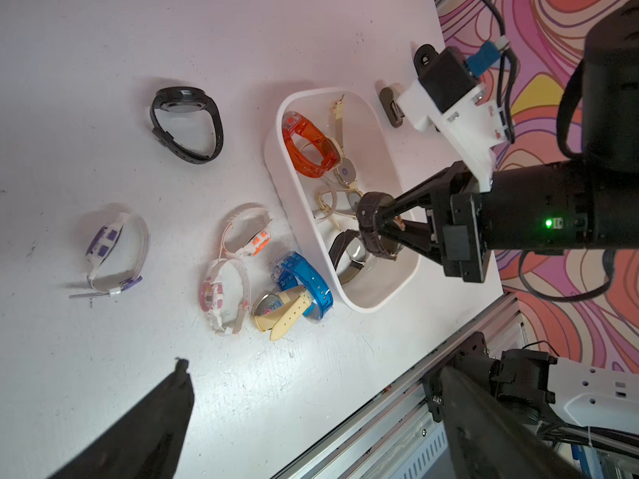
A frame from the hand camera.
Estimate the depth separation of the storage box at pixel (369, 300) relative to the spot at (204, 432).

Just about 0.086m.

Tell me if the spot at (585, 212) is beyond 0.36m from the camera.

no

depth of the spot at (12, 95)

0.204m or so.

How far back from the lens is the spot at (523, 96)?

Its depth is about 0.587m.

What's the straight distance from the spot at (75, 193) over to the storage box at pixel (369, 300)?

About 0.312m apart.

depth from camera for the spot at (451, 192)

That's 0.196m.

